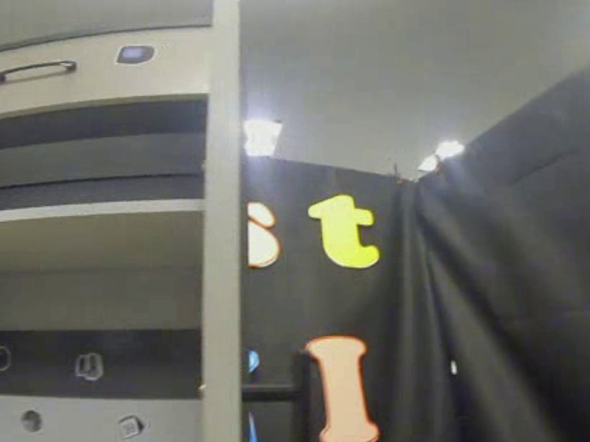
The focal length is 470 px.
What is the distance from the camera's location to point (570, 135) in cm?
88.3

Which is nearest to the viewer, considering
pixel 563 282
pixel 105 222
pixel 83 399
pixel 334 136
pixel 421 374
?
pixel 105 222

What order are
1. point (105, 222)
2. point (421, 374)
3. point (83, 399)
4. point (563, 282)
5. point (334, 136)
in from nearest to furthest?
1. point (105, 222)
2. point (83, 399)
3. point (563, 282)
4. point (421, 374)
5. point (334, 136)

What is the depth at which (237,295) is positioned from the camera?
18.5cm

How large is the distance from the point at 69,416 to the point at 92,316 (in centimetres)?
20.3

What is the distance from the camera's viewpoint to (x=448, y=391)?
1087 millimetres

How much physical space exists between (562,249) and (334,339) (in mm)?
621

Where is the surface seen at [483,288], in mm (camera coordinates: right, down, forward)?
(470, 163, 1069)

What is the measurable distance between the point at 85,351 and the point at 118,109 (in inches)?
17.87

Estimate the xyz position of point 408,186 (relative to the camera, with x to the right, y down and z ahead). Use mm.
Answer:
(368, -140, 1476)

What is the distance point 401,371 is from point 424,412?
14.1 cm

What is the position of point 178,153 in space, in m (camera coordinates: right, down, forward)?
(-0.181, -0.129, 0.720)

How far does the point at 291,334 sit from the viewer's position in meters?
1.13

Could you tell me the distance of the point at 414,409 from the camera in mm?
1071

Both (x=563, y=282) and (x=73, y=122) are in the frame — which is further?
(x=563, y=282)

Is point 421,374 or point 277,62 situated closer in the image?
point 421,374

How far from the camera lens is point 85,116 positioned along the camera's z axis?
1.878ft

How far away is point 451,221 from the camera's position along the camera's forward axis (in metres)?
1.25

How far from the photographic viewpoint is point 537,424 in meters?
0.79

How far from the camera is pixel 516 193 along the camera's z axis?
1.03m

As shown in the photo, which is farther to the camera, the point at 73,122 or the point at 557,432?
the point at 557,432

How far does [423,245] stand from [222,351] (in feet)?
4.06

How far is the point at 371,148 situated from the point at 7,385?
135.0 cm
